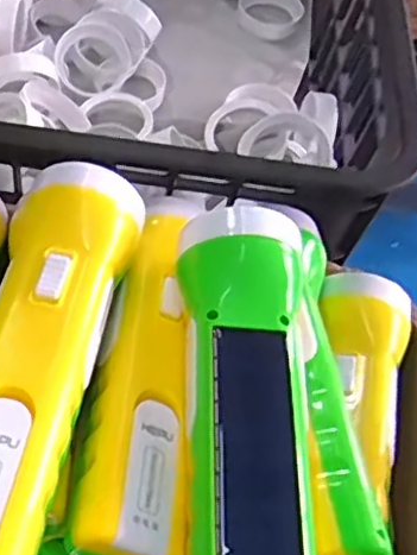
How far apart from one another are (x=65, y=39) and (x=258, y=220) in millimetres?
272

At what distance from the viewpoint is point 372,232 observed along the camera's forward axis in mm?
1523

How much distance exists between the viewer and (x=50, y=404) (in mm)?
239

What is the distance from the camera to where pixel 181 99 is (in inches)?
20.51

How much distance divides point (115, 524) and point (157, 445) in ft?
0.119

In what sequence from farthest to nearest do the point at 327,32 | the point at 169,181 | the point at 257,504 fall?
the point at 327,32 > the point at 169,181 > the point at 257,504

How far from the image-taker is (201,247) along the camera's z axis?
0.934 feet

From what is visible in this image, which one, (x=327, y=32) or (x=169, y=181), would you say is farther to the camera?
(x=327, y=32)

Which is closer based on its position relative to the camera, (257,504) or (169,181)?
(257,504)

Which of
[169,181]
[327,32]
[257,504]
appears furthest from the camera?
[327,32]

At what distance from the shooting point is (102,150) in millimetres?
327

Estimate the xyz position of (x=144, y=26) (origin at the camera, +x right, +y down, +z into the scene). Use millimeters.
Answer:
(-48, -184, 510)

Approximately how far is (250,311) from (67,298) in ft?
0.230

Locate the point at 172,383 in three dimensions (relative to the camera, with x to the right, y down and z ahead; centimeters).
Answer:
(-1.5, 4.3, 28.0)

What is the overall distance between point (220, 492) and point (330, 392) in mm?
72

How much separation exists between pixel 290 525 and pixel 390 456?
0.340ft

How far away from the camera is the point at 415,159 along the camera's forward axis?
1.147 ft

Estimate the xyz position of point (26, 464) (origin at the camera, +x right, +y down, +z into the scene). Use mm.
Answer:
(-60, 61, 222)

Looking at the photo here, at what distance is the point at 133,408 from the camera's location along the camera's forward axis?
26.5 cm

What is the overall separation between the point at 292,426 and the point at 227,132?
0.286 meters

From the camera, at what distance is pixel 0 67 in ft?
1.392

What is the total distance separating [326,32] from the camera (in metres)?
0.532
